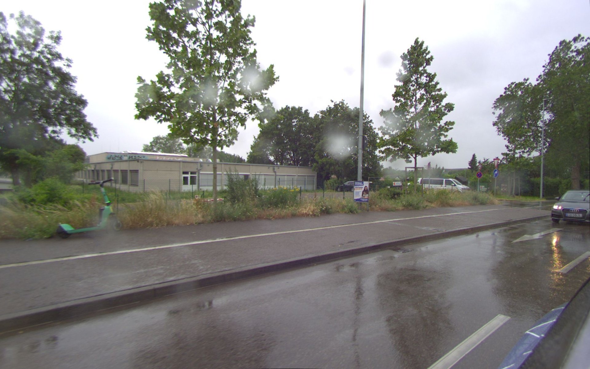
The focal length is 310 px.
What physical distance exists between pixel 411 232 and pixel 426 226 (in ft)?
4.34

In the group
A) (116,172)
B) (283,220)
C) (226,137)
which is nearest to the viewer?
(283,220)

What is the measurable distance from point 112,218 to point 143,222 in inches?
35.6

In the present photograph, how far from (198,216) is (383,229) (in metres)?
5.30

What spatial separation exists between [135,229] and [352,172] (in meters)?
48.3

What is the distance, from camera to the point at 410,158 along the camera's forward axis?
55.6 feet

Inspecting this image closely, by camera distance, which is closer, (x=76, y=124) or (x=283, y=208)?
(x=283, y=208)

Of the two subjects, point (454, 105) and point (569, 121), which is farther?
point (569, 121)

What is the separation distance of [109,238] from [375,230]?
657 centimetres

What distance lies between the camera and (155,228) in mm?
7565

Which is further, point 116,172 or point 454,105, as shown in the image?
point 116,172

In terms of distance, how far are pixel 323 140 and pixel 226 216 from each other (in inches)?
1720

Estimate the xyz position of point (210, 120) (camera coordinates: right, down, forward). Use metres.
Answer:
(-2.64, -1.90, 9.91)

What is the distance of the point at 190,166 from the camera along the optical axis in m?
40.0

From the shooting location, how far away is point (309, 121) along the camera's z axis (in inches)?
2410

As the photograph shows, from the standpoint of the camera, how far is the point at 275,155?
2598 inches

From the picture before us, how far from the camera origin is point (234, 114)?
9.03m

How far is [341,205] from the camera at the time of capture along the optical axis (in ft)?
41.5

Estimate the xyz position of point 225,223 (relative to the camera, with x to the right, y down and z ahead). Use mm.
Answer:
(-1872, 1147, 8653)

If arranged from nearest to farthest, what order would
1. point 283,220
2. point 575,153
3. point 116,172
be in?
point 283,220 → point 575,153 → point 116,172

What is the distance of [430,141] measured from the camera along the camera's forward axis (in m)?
16.3

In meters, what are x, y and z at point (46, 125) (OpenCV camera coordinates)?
(-23.30, -5.03, 29.05)

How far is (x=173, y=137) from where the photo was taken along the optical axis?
8874mm
